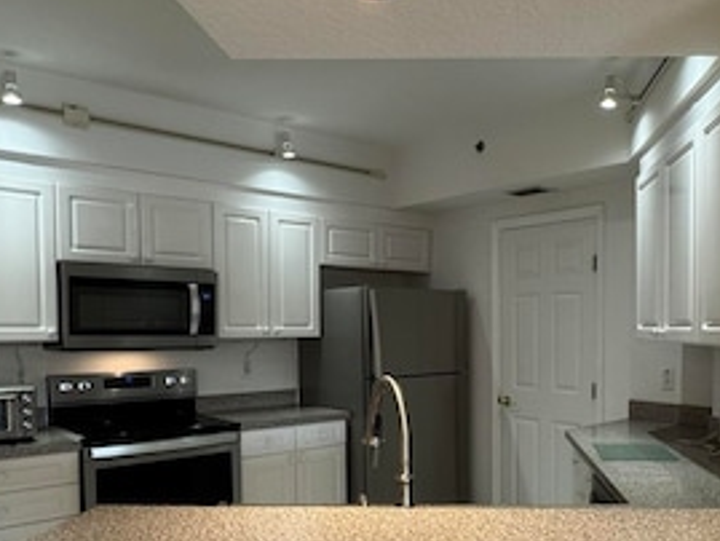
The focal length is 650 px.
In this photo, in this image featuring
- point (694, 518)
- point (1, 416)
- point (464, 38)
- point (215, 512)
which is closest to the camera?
point (694, 518)

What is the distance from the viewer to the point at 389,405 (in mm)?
3920

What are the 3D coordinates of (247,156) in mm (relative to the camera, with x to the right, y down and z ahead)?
(-567, -603, 4020)

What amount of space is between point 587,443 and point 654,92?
148cm

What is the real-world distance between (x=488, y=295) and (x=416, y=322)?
22.2 inches

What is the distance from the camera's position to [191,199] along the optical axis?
12.5ft

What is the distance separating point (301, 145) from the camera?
422 cm

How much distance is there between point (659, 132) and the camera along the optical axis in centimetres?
252

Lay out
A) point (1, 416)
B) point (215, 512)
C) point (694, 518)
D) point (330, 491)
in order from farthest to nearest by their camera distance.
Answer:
point (330, 491) → point (1, 416) → point (215, 512) → point (694, 518)

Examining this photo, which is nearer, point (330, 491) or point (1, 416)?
point (1, 416)

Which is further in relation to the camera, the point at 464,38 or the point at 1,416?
the point at 1,416

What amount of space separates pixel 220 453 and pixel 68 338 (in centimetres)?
89

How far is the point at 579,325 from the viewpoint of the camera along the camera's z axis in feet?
11.8

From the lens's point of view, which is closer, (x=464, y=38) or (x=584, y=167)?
(x=464, y=38)

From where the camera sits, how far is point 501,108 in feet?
11.6

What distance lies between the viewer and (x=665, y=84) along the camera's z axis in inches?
97.2

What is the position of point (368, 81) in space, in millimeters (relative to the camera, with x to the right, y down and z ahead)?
(95, -872, 3328)

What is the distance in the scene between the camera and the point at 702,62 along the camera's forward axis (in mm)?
2039

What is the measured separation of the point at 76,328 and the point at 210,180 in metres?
1.05

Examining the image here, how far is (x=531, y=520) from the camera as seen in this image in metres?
1.12

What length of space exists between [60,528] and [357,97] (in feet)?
9.04

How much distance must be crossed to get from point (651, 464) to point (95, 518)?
1803mm

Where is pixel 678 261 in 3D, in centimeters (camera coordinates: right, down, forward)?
(117, -3, 222)
